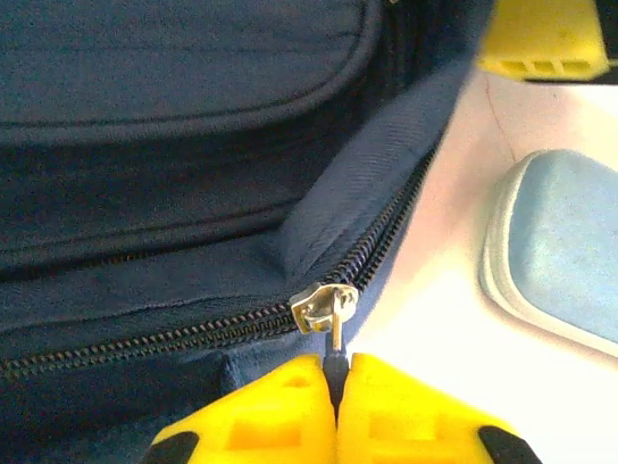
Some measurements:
When point (x=333, y=189) and point (x=295, y=366) are compared by camera distance, the farther is point (x=333, y=189).
Point (x=6, y=32) sits 11.0 centimetres from the camera.
From the camera's viewpoint, the closer of point (x=599, y=126) and point (x=554, y=43) is point (x=554, y=43).
The direct distance between point (x=554, y=43) and point (x=295, y=366) works out to 15.1 centimetres.
From the viewpoint of this photo, point (x=76, y=299) is 13.0 centimetres away.
